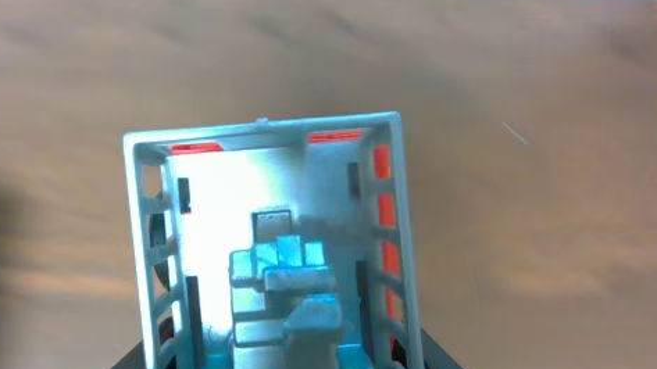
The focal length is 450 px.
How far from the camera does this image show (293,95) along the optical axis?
16.78 inches

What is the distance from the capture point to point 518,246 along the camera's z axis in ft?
1.320

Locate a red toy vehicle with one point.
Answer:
[268, 278]

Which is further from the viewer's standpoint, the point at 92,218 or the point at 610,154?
the point at 610,154

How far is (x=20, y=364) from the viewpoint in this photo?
29.7cm

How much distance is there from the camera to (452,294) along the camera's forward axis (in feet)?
1.228

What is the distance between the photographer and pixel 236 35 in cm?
44.3

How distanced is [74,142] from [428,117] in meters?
0.323

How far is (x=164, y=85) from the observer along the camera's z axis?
407 millimetres

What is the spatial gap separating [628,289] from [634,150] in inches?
5.66

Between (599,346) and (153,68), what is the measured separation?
1.481ft

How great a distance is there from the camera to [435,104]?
0.449 metres

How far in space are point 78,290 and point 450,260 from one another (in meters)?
0.298

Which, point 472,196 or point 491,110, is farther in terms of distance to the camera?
point 491,110

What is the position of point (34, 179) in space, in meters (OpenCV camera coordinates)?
(-0.244, -0.004, 0.350)

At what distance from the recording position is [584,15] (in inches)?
20.96

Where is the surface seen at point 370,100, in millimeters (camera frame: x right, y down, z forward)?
(39, -80, 438)

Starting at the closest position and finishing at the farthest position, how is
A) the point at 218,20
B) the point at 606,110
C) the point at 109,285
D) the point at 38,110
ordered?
the point at 109,285
the point at 38,110
the point at 218,20
the point at 606,110
